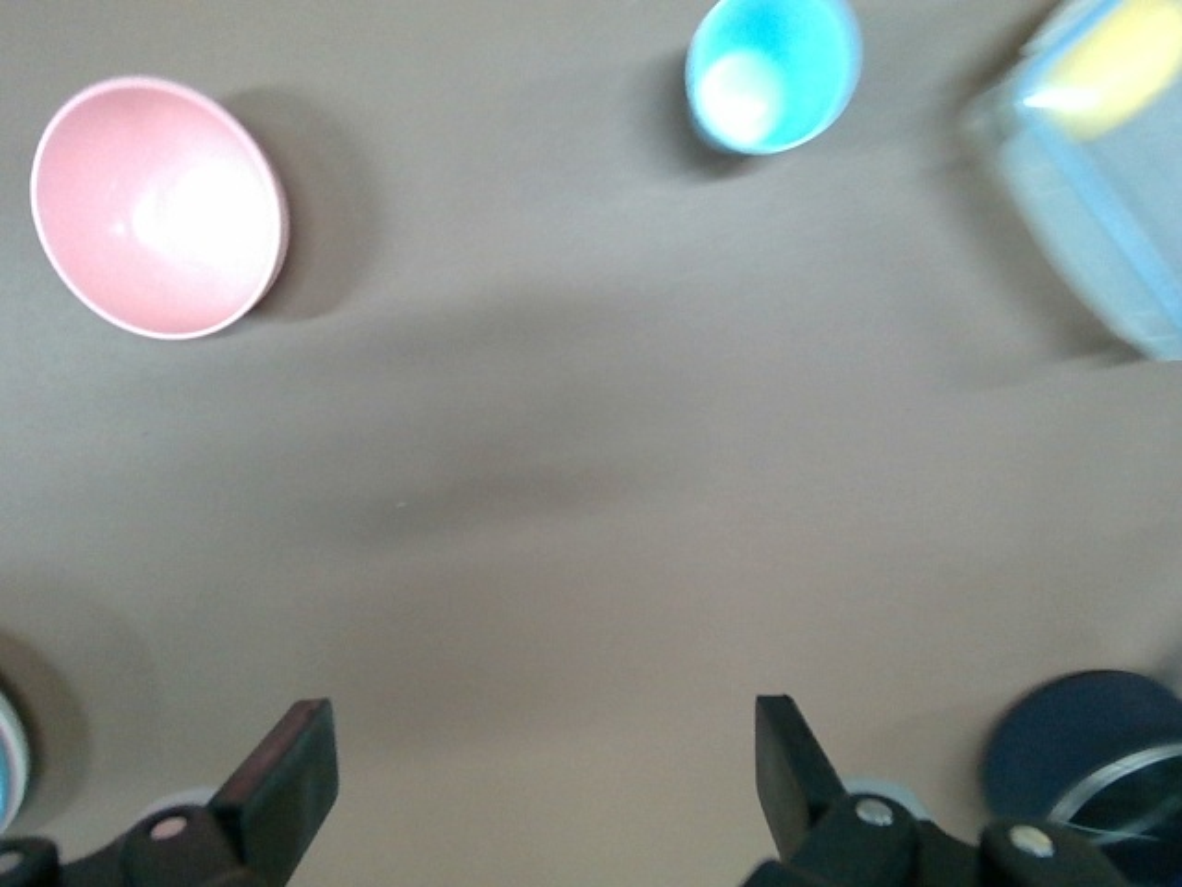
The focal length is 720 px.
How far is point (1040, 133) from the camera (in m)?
0.36
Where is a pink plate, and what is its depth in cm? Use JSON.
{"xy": [157, 198], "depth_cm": 42.3}
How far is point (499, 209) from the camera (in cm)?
43.3
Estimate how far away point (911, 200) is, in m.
0.42
